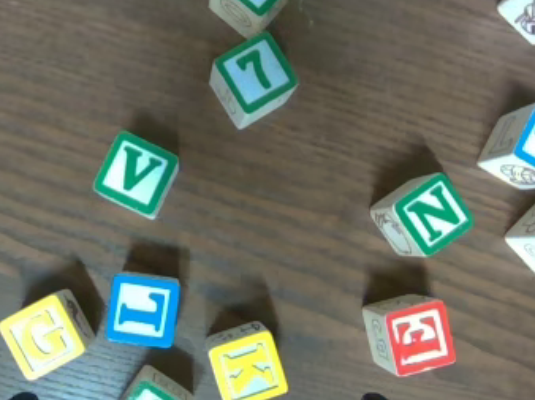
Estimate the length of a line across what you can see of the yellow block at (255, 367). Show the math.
Actual size ≈ 2.9 cm
Edges: (217, 380), (279, 360)
Apparent size = √((279 − 217)² + (380 − 360)²) = 65 px
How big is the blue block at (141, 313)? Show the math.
Actual size ≈ 3.2 cm
Edges: (138, 345), (147, 275)
Apparent size = √((147 − 138)² + (345 − 275)²) = 71 px
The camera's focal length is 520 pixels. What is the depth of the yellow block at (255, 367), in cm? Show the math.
Distance = focal length × actual size / apparent size = 520 × 2.9 / 65 = 23.2 cm
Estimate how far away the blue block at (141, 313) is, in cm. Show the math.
Distance = focal length × actual size / apparent size = 520 × 3.2 / 71 = 23.4 cm
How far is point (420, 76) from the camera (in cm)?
26.8
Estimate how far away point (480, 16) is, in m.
0.270
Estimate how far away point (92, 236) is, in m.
0.262
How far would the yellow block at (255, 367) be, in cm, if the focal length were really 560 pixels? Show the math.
Distance = focal length × actual size / apparent size = 560 × 2.9 / 65 = 25.0 cm
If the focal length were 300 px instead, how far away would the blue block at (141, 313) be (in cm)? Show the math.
Distance = focal length × actual size / apparent size = 300 × 3.2 / 71 = 13.5 cm
